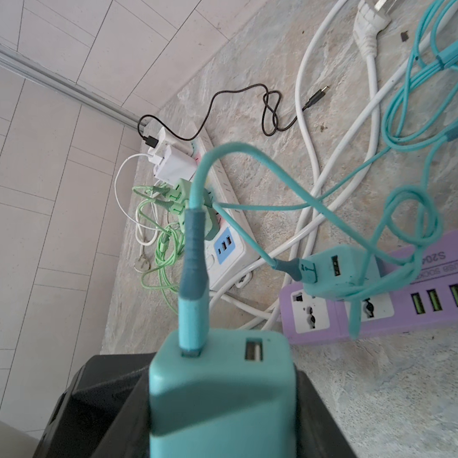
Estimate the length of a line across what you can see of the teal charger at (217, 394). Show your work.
Actual size: about 3.8 cm
Edges: (149, 394), (296, 394)
Apparent size = 296 - 149 = 147 px
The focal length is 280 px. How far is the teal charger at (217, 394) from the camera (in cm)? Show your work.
Distance = focal length * actual size / apparent size = 280 * 3.8 / 147 = 7.2 cm
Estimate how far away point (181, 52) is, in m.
0.638
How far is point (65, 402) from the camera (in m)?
0.138
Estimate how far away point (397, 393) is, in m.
0.208
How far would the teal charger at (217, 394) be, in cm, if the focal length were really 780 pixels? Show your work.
Distance = focal length * actual size / apparent size = 780 * 3.8 / 147 = 20.2 cm
